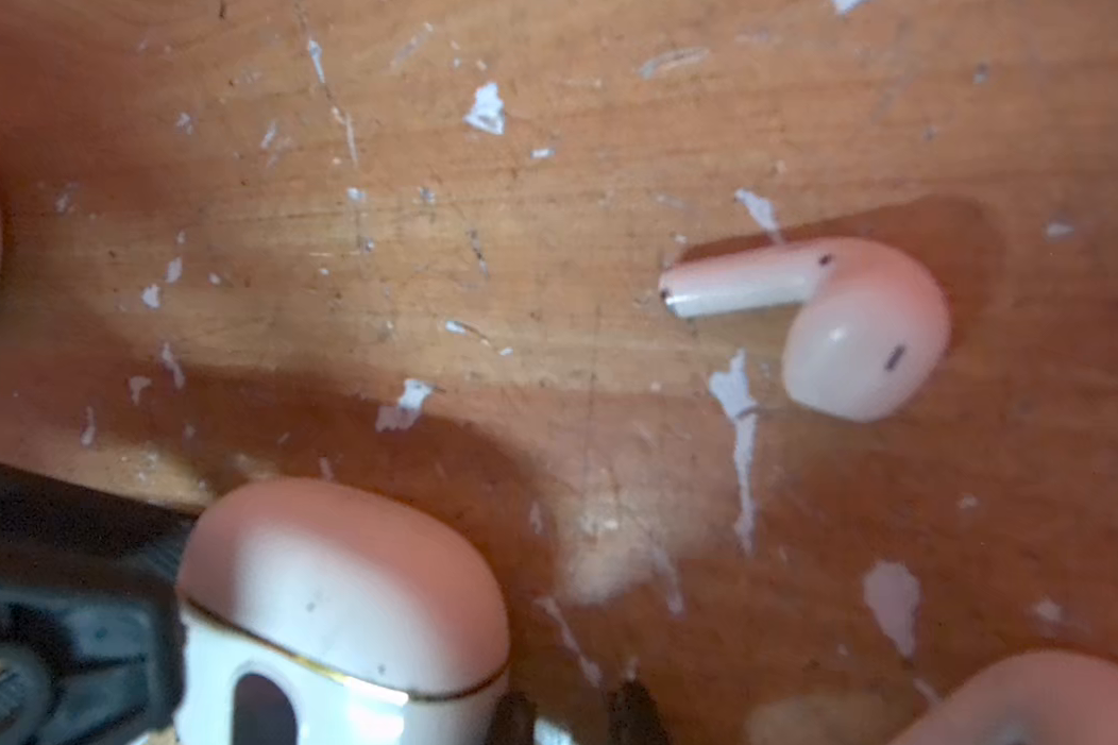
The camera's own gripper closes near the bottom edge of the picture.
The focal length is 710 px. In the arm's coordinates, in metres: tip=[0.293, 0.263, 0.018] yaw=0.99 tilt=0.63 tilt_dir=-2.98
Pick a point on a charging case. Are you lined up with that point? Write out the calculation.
Charging case: at (339, 600)
Where the gripper would land if lowered straight down: (597, 710)
Gap right in the image ≈ -0.025 m
Gap up in the image ≈ 0.018 m
Image right, in the arm's axes = (cos(yaw), sin(yaw)) = (cos(0.99), sin(0.99)) = (0.549, 0.836)
Image up, in the arm's axes = (-sin(yaw), cos(yaw)) = (-0.836, 0.549)
Move = gap right × image right + gap up × image up = -0.025 × (0.549, 0.836) + 0.018 × (-0.836, 0.549) = (-0.029, -0.011) m
Goal = tip + move = (0.293, 0.263) + (-0.029, -0.011) = (0.264, 0.252) m
Length of the move = √((-0.029)² + (-0.011)²) = 0.031 m
Lined up (within 0.02 m)? 0.031 ≥ 0.02, so no
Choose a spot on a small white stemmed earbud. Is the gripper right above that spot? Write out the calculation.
Small white stemmed earbud: at (1055, 721)
Where the gripper would land if lowered straight down: (597, 710)
Gap right in the image ≈ 0.053 m
Gap up in the image ≈ 0.013 m
Image right, in the arm's axes = (cos(yaw), sin(yaw)) = (cos(0.99), sin(0.99)) = (0.549, 0.836)
Image up, in the arm's axes = (-sin(yaw), cos(yaw)) = (-0.836, 0.549)
Move = gap right × image right + gap up × image up = 0.053 × (0.549, 0.836) + 0.013 × (-0.836, 0.549) = (0.018, 0.051) m
Goal = tip + move = (0.293, 0.263) + (0.018, 0.051) = (0.311, 0.314) m
Length of the move = √(0.018² + 0.051²) = 0.054 m
Lined up (within 0.02 m)? 0.054 ≥ 0.02, so no
